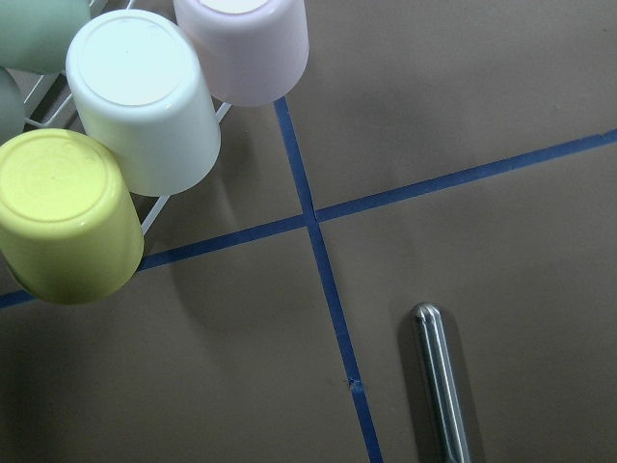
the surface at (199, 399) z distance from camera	348 mm
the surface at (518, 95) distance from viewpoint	345 mm
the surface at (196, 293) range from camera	348 mm
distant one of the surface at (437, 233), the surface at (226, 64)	The surface at (437, 233)
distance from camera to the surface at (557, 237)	345 mm
